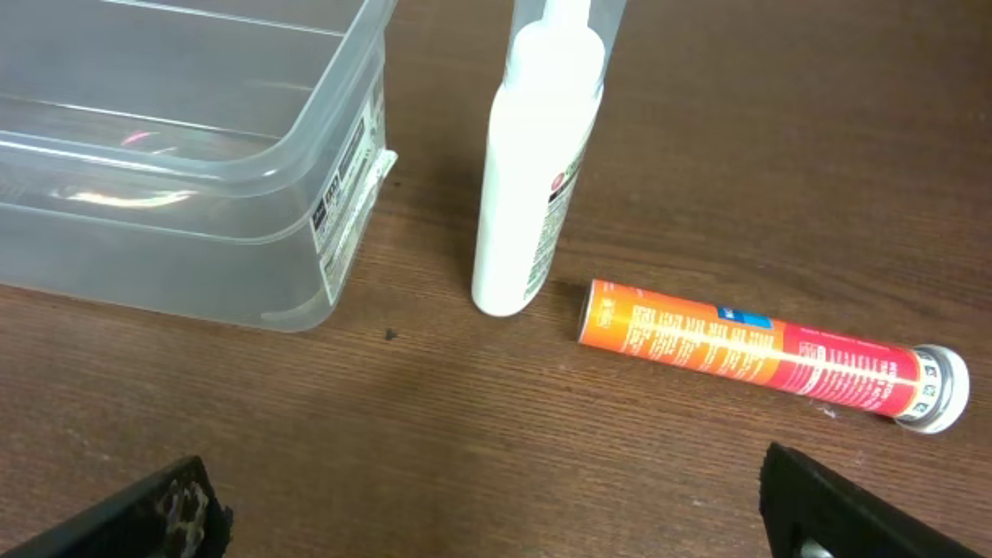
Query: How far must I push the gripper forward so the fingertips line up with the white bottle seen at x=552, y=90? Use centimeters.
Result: 8.8 cm
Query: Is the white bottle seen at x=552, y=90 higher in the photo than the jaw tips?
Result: yes
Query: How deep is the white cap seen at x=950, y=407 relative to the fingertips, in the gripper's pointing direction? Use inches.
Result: 3.3 in
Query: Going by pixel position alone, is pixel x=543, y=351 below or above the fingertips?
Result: above
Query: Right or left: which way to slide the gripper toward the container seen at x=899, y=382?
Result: right
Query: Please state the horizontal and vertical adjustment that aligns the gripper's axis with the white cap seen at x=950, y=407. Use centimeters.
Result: right by 17.4 cm, then down by 4.5 cm
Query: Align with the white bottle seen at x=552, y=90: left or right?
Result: right
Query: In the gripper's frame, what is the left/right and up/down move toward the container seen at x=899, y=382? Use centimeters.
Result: right by 15.8 cm, then down by 3.9 cm
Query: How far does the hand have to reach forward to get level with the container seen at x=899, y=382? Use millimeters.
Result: 90 mm
